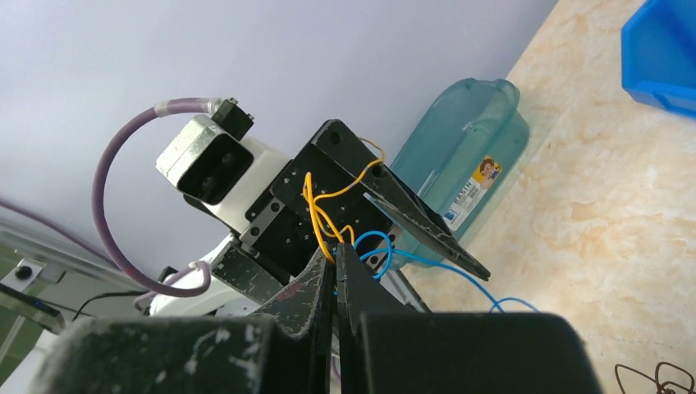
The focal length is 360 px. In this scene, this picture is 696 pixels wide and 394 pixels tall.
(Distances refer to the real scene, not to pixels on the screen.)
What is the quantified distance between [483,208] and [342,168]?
431 mm

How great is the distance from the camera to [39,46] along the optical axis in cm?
55.9

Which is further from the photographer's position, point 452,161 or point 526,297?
point 452,161

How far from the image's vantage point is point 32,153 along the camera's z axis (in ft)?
1.978

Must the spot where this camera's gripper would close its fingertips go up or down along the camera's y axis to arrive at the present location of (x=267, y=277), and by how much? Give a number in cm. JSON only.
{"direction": "down", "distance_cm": 2.6}

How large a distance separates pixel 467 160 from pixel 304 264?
1.763ft

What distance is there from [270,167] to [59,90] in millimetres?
577

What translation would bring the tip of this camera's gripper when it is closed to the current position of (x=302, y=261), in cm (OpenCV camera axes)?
(-2.6, 2.0, 8.6)

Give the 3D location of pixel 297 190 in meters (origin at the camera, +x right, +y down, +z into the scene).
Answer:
(-0.032, -0.006, 0.221)

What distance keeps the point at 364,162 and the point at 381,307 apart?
0.141 m

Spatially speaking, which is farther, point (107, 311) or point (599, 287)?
point (107, 311)

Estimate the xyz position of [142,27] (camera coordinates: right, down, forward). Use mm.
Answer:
(-343, -287, 585)

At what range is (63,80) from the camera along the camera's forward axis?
581mm

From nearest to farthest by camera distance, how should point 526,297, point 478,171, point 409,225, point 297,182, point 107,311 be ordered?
point 409,225 < point 297,182 < point 526,297 < point 478,171 < point 107,311

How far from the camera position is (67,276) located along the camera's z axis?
2.157ft

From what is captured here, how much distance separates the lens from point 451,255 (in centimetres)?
18.5

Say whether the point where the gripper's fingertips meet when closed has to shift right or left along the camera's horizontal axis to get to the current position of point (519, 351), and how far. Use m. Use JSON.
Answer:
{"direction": "right", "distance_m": 0.019}

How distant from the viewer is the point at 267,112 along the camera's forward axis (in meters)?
0.676

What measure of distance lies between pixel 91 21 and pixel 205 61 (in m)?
0.177

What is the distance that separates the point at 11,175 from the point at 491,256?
80.7 cm

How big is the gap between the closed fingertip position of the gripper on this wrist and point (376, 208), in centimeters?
9.5

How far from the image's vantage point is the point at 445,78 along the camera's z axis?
28.95 inches

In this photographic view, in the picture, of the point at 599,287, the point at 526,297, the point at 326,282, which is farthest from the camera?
the point at 526,297

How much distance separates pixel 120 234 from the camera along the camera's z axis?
0.673m

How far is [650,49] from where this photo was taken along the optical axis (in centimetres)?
37.9

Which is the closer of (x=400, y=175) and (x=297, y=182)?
(x=297, y=182)

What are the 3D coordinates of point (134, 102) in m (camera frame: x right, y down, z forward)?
(-0.375, -0.170, 0.616)
